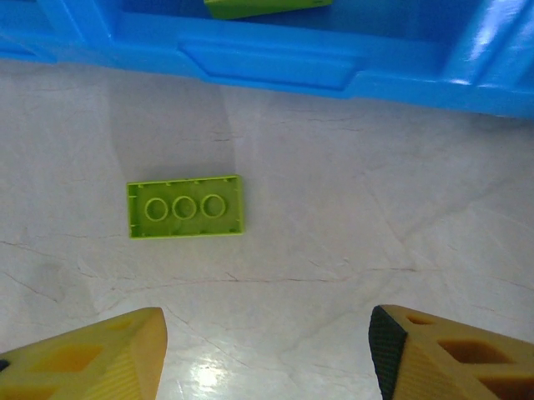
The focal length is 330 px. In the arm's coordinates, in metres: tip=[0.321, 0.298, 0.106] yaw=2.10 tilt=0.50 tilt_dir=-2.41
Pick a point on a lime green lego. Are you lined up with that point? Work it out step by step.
Lime green lego: pixel (184, 205)
Going straight down, the gripper lands at: (285, 268)
Offset right in the image ≈ -0.055 m
Offset up in the image ≈ 0.035 m
Image right, in the arm's axes = (cos(yaw), sin(yaw)) = (cos(2.10), sin(2.10)) = (-0.505, 0.863)
Image up, in the arm's axes = (-sin(yaw), cos(yaw)) = (-0.863, -0.505)
Move = offset right × image right + offset up × image up = -0.055 × (-0.505, 0.863) + 0.035 × (-0.863, -0.505) = (-0.002, -0.065) m
Target = tip + move = (0.321, 0.298) + (-0.002, -0.065) = (0.319, 0.233) m
Distance to move = √((-0.002)² + (-0.065)²) = 0.065 m
Lined up (within 0.02 m)? 0.065 ≥ 0.02, so no
